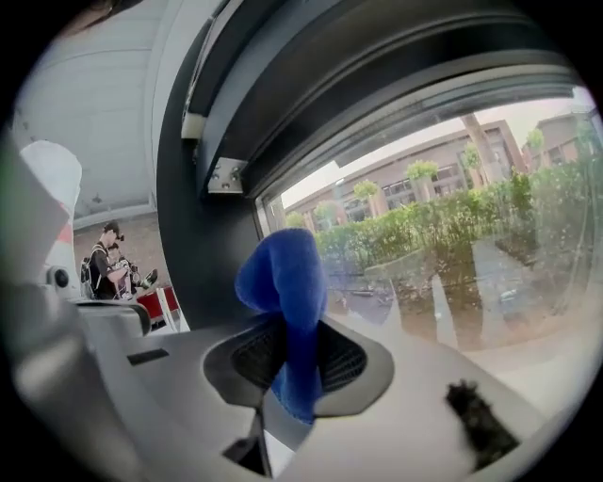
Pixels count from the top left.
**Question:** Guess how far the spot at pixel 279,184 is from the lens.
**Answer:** roughly 15.3 cm

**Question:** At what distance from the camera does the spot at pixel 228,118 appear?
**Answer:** roughly 6.1 cm

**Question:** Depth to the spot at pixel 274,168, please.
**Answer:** roughly 12.9 cm

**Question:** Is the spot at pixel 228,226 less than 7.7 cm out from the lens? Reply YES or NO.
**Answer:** NO

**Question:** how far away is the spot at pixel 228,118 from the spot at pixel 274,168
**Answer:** roughly 7.0 cm

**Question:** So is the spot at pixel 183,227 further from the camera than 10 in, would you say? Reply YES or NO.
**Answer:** NO

